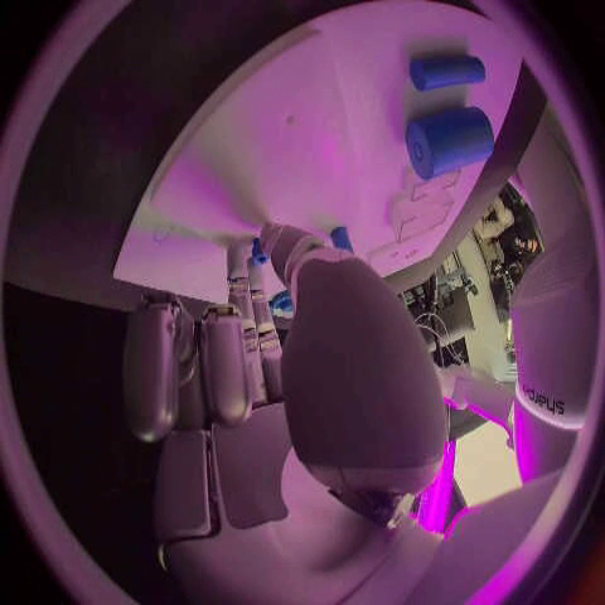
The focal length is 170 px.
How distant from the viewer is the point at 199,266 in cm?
15.3

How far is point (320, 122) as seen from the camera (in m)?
0.073

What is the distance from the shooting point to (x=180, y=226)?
10.5 cm

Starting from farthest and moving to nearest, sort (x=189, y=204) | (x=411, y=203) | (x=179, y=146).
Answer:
(x=411, y=203), (x=189, y=204), (x=179, y=146)

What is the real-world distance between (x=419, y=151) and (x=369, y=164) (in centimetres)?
3.6

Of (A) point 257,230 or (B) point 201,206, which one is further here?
(A) point 257,230

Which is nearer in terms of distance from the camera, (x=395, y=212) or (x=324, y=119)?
(x=324, y=119)

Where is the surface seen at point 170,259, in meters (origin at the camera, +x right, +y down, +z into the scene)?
(-0.117, -0.032, 0.129)

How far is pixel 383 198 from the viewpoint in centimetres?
13.5

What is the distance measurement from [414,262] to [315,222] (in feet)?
0.975

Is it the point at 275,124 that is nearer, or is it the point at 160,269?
the point at 275,124

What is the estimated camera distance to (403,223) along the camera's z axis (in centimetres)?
14.5

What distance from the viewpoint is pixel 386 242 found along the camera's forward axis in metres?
0.211

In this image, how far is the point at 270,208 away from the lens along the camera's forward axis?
120 millimetres

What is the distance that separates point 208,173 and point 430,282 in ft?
2.844

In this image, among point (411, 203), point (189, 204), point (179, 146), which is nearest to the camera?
point (179, 146)

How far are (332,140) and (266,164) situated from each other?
0.041m

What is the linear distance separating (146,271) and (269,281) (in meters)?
0.147

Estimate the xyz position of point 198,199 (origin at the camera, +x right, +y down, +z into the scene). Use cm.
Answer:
(-6.6, -5.4, 9.3)

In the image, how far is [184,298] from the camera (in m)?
0.194

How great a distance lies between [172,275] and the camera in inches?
5.84

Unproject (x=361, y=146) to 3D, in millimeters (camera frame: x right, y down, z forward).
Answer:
(41, -81, 88)

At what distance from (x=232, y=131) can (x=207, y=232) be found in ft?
0.235
